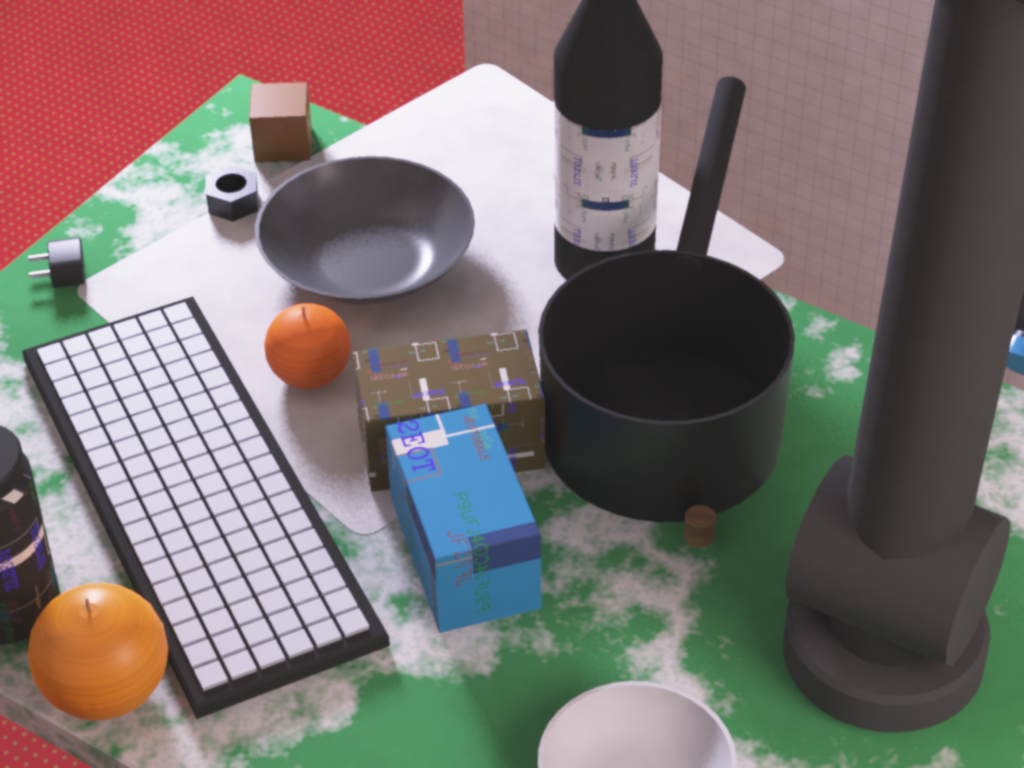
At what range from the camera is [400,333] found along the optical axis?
5.429 feet

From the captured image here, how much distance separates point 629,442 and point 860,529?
0.195 meters

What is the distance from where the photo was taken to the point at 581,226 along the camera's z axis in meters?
1.646

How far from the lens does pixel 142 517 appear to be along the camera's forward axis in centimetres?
150.6

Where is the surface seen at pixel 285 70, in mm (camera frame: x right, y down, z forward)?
(-301, -416, 3030)

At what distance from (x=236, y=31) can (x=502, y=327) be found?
1.546 metres

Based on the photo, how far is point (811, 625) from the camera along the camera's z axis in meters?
1.409

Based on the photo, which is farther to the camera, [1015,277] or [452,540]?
[452,540]

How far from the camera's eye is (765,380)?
1.586m

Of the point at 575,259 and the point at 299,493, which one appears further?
the point at 575,259

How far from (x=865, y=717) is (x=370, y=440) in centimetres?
37.1

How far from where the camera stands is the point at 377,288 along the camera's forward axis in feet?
5.525

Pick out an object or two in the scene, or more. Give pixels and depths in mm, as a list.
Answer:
- block (280, 122): 1771 mm
- plug (63, 263): 1682 mm

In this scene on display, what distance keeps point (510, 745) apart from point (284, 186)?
1.718ft

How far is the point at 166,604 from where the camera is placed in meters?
1.455

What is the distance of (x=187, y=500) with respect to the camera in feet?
4.973

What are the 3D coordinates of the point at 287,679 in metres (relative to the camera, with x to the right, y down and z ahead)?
(-0.140, 0.184, 1.419)

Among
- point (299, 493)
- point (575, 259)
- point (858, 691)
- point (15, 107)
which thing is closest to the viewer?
point (858, 691)
